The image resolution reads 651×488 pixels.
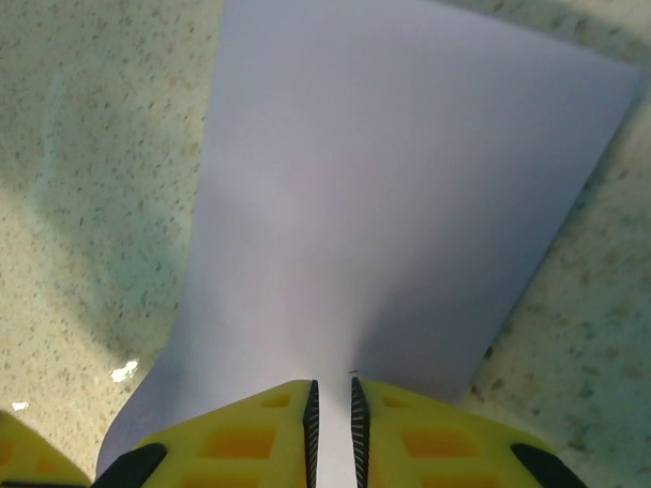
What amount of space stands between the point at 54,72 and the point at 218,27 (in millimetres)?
112

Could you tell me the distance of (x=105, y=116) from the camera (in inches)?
6.80

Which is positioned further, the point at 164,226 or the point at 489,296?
the point at 164,226

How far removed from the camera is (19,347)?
0.776 ft

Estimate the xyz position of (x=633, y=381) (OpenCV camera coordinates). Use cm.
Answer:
(5.8, 2.6, 7.8)

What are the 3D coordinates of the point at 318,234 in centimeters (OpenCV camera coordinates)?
(-0.2, -0.3, 11.7)

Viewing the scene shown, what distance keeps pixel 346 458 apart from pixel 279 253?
0.06 meters

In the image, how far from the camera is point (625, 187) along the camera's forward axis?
0.252ft

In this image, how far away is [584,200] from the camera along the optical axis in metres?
0.08

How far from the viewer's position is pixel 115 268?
0.576 feet

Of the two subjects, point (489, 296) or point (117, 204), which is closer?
point (489, 296)

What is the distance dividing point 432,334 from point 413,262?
0.02 m

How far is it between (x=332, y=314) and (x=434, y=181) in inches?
1.80

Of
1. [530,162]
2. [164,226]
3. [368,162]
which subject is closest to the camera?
[530,162]

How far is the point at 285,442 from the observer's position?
0.06 metres

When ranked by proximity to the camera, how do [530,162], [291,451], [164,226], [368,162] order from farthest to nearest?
[164,226] → [368,162] → [530,162] → [291,451]

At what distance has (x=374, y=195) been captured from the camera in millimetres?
107

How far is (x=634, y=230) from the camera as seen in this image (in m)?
0.08

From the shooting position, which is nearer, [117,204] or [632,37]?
[632,37]

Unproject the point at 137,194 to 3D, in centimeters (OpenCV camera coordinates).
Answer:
(-7.3, -1.9, 16.3)

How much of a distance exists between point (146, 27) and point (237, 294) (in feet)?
0.34

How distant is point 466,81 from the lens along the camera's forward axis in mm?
92

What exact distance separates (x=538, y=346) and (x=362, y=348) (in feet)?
0.14
